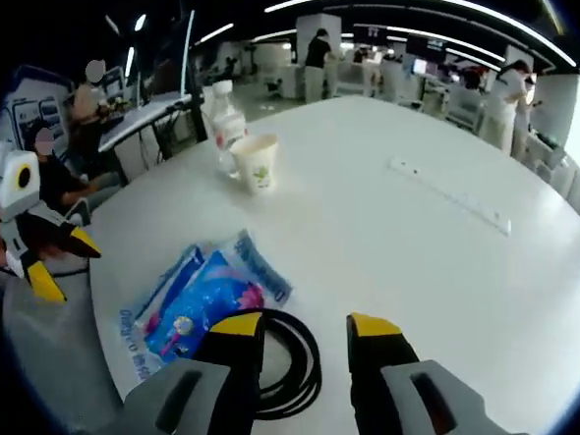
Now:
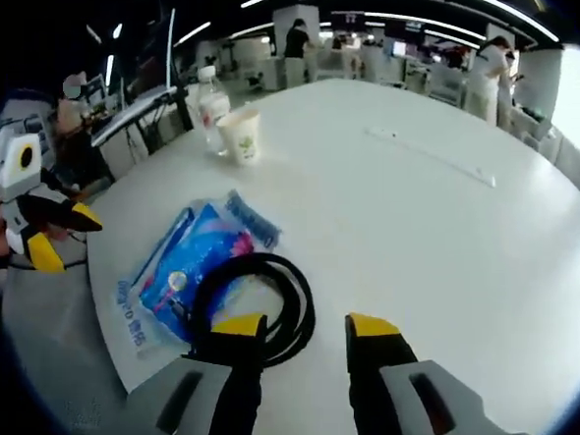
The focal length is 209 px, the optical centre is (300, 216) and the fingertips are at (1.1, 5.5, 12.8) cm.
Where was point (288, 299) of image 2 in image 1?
[296, 359]
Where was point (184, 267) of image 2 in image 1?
[190, 312]
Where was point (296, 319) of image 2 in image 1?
[302, 375]
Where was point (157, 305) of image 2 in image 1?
[163, 349]
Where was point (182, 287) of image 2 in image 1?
[188, 331]
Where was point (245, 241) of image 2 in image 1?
[255, 292]
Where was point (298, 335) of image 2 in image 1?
[304, 389]
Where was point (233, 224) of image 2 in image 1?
[242, 272]
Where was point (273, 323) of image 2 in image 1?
[277, 382]
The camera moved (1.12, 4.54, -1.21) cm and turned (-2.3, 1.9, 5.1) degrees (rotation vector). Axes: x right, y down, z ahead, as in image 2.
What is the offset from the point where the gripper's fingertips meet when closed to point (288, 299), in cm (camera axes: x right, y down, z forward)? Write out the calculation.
Match in image 1: (296, 359)
Lens distortion: too large to triangulate
Estimated depth ≈ 16.3 cm
Right of the camera ≈ -1.0 cm
Down from the camera ≈ 6.9 cm
Offset = (right, down, depth) − fingertips = (-1.0, 6.9, 16.3) − (1.1, 5.5, 12.8) = (-2.1, 1.4, 3.5) cm
If I closed now, would that point be between the fingertips? no
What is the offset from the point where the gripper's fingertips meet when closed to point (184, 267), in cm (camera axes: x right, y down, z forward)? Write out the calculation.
Match in image 1: (190, 312)
Lens distortion: too large to triangulate
Estimated depth ≈ 17.8 cm
Right of the camera ≈ -11.4 cm
Down from the camera ≈ 5.0 cm
Offset = (right, down, depth) − fingertips = (-11.4, 5.0, 17.8) − (1.1, 5.5, 12.8) = (-12.5, -0.5, 5.0) cm
If I closed now, would that point be between the fingertips? no
